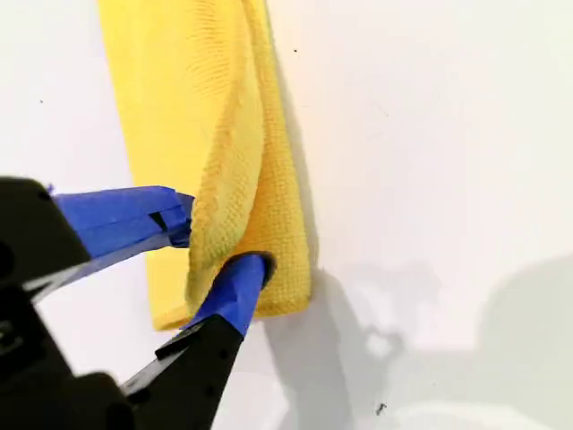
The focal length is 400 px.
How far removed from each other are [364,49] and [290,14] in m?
0.039

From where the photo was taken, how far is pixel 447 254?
0.140 m

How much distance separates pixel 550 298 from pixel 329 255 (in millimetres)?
76

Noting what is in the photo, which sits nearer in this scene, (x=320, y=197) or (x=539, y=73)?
(x=539, y=73)

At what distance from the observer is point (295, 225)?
15.6 centimetres

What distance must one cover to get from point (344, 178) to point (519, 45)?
0.236 feet

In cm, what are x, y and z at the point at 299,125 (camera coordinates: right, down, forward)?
(0.4, -3.7, 17.1)

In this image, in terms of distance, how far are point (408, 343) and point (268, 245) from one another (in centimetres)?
6.3

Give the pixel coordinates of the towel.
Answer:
[180, 107]

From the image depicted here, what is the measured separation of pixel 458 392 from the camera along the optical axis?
0.139 metres

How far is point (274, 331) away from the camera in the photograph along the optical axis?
0.182 m

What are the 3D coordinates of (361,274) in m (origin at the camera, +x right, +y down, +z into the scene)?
(0.028, 0.024, 0.158)

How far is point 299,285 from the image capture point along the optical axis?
15.8cm

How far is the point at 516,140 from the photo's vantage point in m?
0.127

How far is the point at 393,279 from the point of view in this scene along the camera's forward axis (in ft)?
0.494

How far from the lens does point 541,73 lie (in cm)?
12.2
